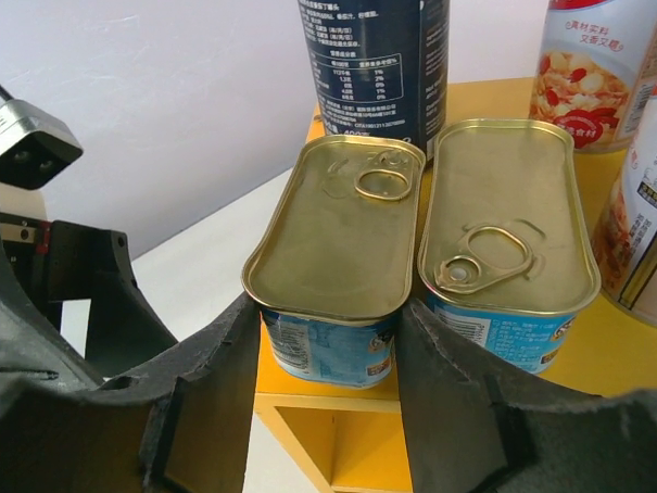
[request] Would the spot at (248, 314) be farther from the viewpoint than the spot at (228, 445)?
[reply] yes
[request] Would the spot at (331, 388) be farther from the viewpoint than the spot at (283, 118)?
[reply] no
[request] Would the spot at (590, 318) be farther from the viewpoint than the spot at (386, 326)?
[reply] yes
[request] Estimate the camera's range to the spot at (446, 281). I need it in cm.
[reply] 13.8 cm
